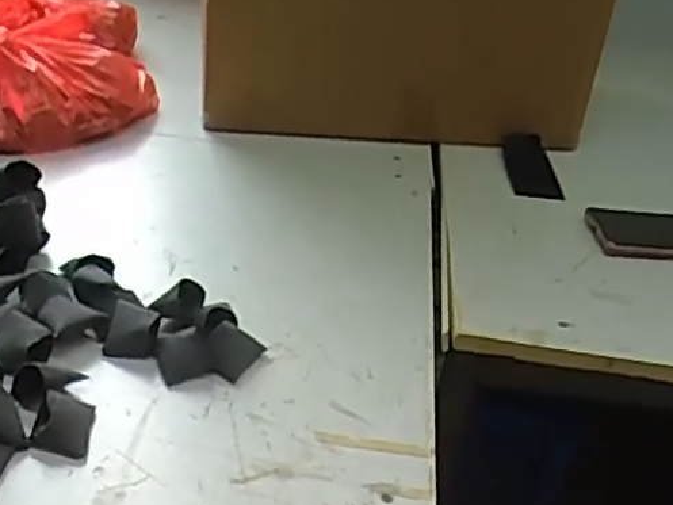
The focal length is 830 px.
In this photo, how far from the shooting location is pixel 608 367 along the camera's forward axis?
68.8cm

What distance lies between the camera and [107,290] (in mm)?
637

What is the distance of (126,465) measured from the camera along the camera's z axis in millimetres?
525

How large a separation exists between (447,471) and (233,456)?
1.865 ft

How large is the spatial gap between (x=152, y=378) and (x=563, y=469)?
0.63m

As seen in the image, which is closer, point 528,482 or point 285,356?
point 285,356

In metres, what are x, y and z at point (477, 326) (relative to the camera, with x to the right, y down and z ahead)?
(0.115, 0.061, 0.683)

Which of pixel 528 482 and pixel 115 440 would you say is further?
pixel 528 482

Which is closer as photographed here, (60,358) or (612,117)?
(60,358)

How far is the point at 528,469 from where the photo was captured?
104.5cm

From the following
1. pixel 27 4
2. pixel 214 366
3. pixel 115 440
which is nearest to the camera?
pixel 115 440

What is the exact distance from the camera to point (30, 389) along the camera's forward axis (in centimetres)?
55.0

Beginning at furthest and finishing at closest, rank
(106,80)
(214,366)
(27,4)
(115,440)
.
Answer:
(27,4), (106,80), (214,366), (115,440)

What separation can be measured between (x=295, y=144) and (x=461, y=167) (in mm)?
210

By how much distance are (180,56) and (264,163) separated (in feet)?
1.26

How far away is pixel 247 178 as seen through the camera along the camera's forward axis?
3.265 ft

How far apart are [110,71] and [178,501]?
567 mm

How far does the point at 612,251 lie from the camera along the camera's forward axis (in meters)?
0.82

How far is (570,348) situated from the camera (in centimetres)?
68.0

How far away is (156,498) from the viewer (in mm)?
506

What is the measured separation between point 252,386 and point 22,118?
0.44 meters

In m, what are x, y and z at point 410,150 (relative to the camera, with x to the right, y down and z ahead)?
(0.088, -0.120, 0.990)

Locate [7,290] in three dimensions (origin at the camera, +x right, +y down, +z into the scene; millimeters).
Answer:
(-256, 30, 639)
